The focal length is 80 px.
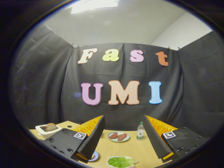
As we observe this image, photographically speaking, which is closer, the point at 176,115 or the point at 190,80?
the point at 190,80

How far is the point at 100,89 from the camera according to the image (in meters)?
0.91

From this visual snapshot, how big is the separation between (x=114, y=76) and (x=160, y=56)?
717mm

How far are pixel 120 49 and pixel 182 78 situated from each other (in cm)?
96.7

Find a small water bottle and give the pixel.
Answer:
(140, 130)

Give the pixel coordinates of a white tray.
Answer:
[108,162]

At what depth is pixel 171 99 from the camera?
0.66 m

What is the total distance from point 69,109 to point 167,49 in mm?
1748

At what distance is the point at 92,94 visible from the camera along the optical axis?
3.010 feet

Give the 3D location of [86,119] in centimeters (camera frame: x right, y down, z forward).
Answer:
(-35.0, 50.7, 85.8)

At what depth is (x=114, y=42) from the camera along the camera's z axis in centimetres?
214.4

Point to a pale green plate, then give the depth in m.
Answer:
(119,137), 0.509 m

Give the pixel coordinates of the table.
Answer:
(124, 146)

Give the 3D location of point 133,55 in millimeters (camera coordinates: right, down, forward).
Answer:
(272, -434, 918)

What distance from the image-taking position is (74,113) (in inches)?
34.57

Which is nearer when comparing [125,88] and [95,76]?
[125,88]

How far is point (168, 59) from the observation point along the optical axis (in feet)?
2.61

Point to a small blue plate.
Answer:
[95, 155]

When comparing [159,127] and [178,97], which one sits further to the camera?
[178,97]

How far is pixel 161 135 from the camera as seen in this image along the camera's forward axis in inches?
2.15

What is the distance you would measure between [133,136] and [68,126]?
27.41 inches

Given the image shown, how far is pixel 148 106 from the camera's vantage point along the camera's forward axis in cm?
75.3

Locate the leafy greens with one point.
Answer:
(121, 161)
